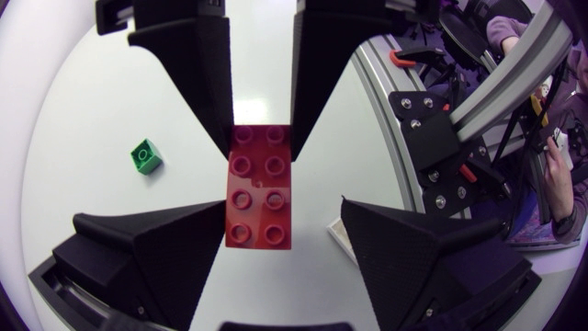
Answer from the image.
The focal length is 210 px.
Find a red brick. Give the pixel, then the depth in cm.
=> (260,188), 9.6 centimetres
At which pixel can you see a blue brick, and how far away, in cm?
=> No blue brick visible
